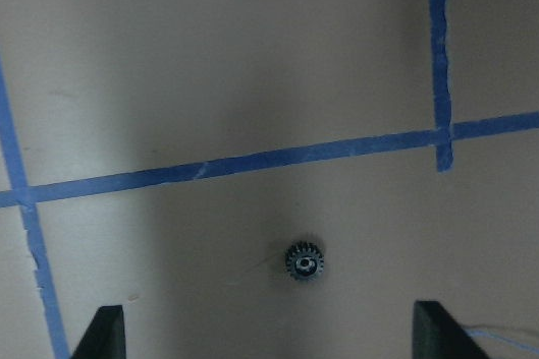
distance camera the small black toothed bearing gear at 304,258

10.9 in

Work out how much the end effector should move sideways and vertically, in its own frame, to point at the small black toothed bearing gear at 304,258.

right 1.2 in; down 0.9 in

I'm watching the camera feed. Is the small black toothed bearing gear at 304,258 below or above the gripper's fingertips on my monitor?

above

